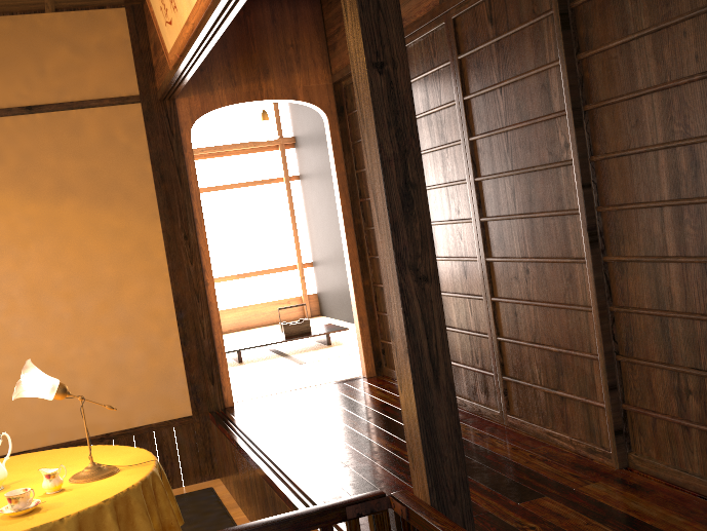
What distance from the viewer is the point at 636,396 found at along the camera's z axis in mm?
3418

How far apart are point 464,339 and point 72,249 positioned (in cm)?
250

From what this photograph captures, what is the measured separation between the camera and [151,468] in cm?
360

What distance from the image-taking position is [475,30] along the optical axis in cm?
409

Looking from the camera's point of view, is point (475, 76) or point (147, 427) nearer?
point (475, 76)

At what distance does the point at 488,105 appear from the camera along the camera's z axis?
13.4ft

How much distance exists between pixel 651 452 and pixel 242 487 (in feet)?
7.91

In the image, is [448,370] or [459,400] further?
[459,400]

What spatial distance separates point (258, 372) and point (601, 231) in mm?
4179

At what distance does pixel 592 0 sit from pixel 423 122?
1.62 m

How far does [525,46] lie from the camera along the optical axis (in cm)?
370

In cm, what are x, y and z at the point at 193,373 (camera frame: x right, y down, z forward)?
(-102, 69, 584)

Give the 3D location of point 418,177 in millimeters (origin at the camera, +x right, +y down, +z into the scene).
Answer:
(151, -206, 2122)

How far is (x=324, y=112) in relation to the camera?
609cm

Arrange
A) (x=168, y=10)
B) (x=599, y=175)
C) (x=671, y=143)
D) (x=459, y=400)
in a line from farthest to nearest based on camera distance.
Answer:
(x=459, y=400) → (x=168, y=10) → (x=599, y=175) → (x=671, y=143)

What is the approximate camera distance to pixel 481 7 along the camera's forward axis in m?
4.00

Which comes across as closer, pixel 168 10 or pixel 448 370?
pixel 448 370

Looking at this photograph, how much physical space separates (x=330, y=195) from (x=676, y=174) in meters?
6.48

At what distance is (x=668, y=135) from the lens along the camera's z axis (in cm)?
300

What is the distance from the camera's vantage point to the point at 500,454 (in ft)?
12.9

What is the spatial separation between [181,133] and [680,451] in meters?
3.75

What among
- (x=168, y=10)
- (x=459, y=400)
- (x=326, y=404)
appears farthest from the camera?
(x=326, y=404)

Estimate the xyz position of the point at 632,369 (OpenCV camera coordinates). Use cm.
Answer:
(106, 39, 342)
